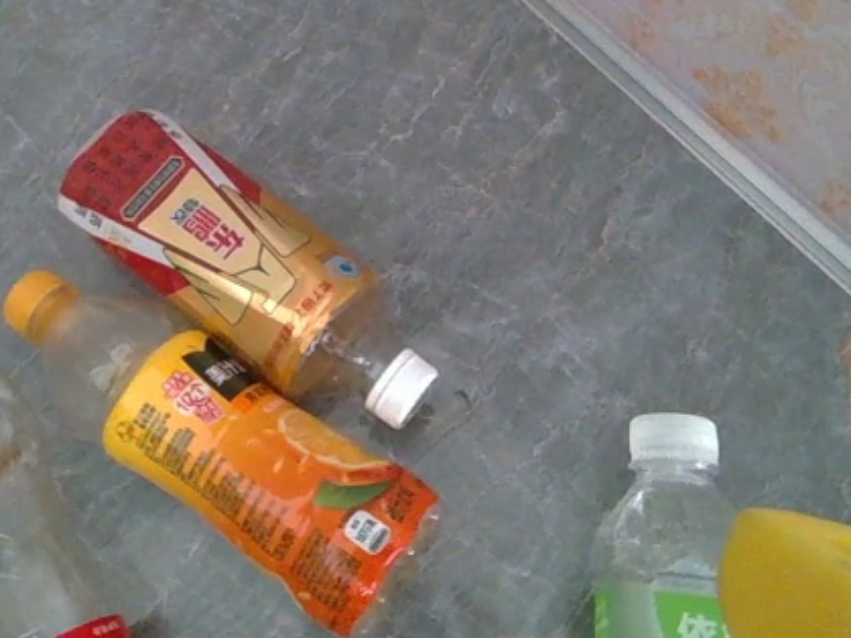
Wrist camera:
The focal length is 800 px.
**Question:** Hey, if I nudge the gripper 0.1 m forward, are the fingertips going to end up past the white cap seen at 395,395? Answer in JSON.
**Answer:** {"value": false}

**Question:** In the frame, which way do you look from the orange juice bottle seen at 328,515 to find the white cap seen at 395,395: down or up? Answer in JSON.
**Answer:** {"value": "up"}

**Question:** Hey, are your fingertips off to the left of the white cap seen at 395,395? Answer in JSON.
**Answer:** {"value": true}

